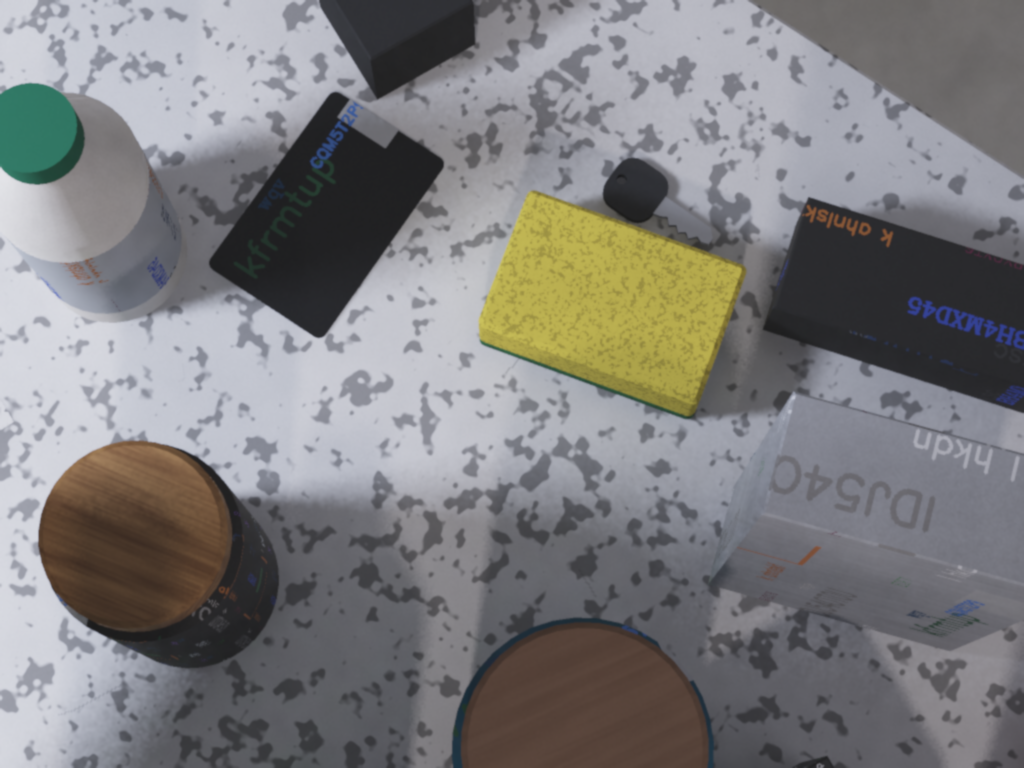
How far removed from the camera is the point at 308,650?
793mm

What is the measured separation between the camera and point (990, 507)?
2.046ft

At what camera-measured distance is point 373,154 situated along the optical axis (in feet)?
2.728

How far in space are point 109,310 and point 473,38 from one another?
0.176 meters

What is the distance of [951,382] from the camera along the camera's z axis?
80.1cm

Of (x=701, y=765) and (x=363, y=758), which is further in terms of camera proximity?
(x=363, y=758)

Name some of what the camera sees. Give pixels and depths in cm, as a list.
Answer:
- card (326,214): 82.7 cm
- jar (158,554): 66.5 cm

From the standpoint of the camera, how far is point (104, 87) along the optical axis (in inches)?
33.00

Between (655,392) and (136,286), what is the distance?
0.194 meters

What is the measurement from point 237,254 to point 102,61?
96 millimetres

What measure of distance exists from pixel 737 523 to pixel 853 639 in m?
0.099

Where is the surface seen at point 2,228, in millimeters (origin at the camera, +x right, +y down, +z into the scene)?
(-171, -52, 718)

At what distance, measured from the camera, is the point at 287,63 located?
840mm

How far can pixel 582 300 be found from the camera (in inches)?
30.99

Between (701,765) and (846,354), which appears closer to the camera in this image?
(701,765)

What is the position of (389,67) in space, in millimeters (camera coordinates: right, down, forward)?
(-46, -120, 811)

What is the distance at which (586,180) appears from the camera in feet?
2.724
